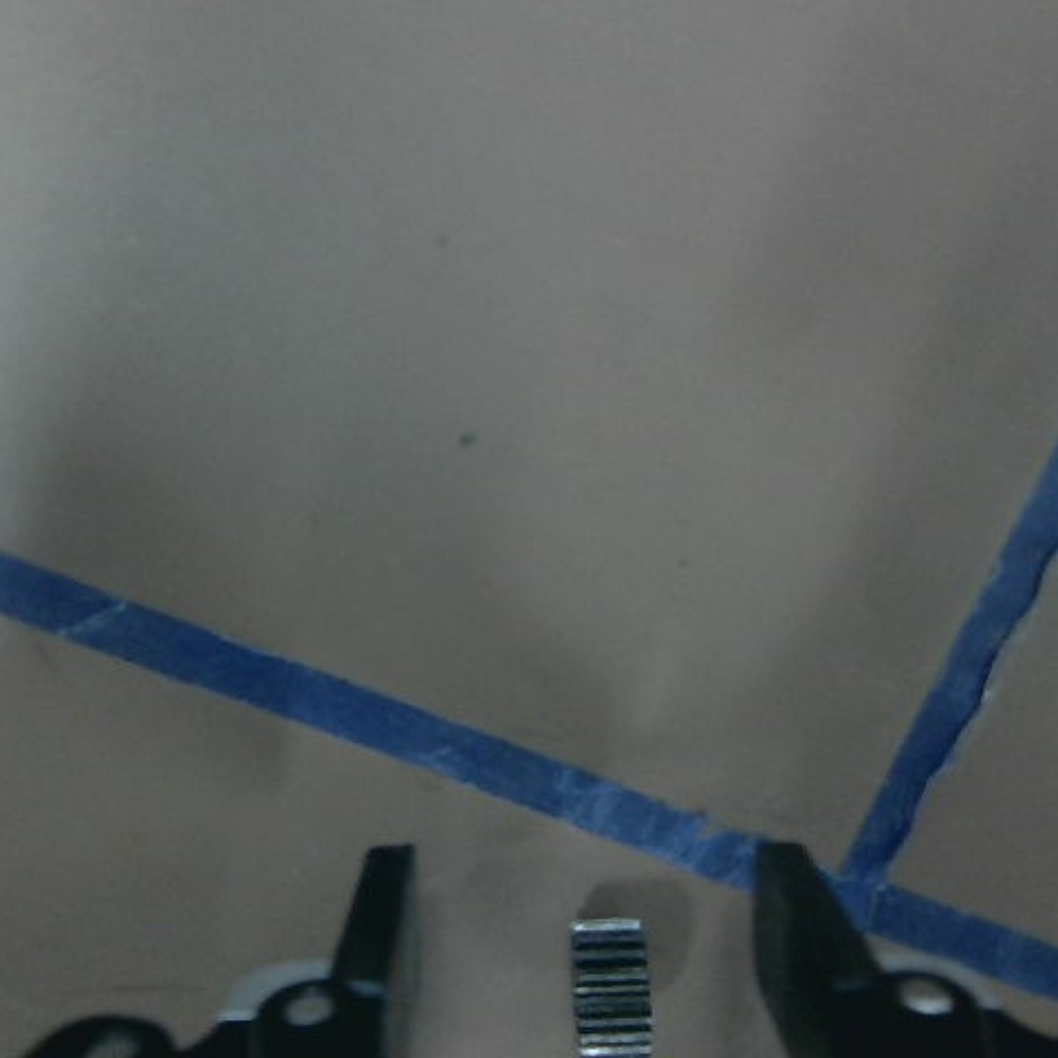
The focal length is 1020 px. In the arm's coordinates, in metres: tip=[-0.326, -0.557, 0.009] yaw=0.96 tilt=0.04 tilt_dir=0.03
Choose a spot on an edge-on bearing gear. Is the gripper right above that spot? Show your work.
Edge-on bearing gear: pixel (609, 988)
Where the gripper would land: (573, 846)
Error right in the image ≈ 0.006 m
Error up in the image ≈ -0.026 m
Image right, in the arm's axes = (cos(yaw), sin(yaw)) = (cos(0.96), sin(0.96)) = (0.574, 0.819)
Image up, in the arm's axes = (-sin(yaw), cos(yaw)) = (-0.819, 0.574)
Move = error right * image right + error up * image up = 0.006 * (0.574, 0.819) + (-0.026) * (-0.819, 0.574) = (0.025, -0.010) m
Target = tip + move = (-0.326, -0.557) + (0.025, -0.010) = (-0.301, -0.567) m
Distance to move = sqrt(0.025^2 + (-0.010)^2) = 0.027 m
Lined up (within 0.02 m)? 0.027 >= 0.02, so no
